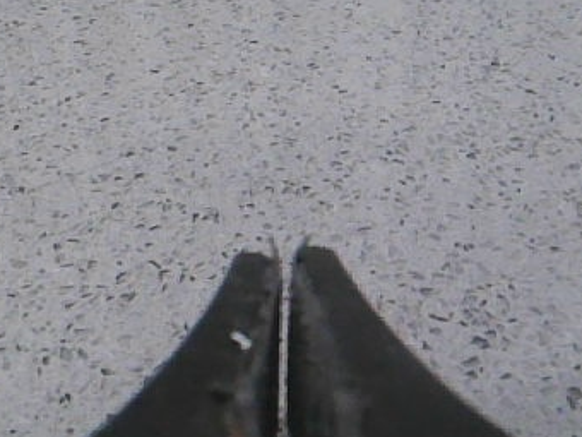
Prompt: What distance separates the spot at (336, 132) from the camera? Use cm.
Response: About 22.2 centimetres.

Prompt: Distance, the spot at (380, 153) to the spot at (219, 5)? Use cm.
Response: Estimated: 9.7 centimetres.

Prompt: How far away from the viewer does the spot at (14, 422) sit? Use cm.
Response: The depth is 15.9 centimetres.

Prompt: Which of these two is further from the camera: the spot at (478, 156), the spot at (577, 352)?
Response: My answer is the spot at (478, 156).

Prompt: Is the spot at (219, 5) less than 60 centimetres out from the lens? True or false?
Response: True.

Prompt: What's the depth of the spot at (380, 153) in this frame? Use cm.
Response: The camera is 21.5 centimetres from the spot at (380, 153).

